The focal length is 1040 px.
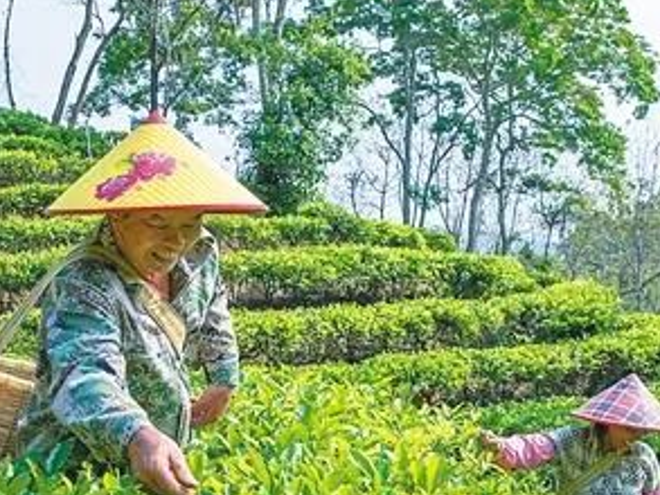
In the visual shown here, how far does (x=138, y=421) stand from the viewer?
1970 millimetres

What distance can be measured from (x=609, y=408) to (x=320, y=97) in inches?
672

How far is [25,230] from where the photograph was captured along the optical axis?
12.7 metres

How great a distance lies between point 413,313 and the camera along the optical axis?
12.8m

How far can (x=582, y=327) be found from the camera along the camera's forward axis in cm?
1394

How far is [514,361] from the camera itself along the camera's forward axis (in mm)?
12099

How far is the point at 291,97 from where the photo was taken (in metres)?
19.7

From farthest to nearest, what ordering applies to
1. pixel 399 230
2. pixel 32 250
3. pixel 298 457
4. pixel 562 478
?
1. pixel 399 230
2. pixel 32 250
3. pixel 562 478
4. pixel 298 457

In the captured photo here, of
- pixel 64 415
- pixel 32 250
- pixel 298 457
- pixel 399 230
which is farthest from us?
pixel 399 230

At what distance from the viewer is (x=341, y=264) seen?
13.9 meters

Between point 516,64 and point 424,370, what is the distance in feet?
63.2

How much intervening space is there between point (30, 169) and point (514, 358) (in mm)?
8421

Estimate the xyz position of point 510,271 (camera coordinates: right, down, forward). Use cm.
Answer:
(264, 38, 1553)

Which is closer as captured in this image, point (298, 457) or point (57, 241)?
point (298, 457)

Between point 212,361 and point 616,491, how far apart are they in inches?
67.8

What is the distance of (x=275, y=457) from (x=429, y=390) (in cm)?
880

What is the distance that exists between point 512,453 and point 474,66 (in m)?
26.8

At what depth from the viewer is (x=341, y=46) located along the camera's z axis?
72.6 feet

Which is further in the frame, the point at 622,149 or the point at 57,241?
the point at 622,149

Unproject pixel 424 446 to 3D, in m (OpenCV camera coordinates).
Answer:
(0.30, 0.64, 3.29)

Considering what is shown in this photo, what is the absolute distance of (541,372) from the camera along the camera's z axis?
12221 mm

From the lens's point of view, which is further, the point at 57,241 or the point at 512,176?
the point at 512,176

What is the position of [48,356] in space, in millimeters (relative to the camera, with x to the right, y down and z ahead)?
(-617, 239, 2225)
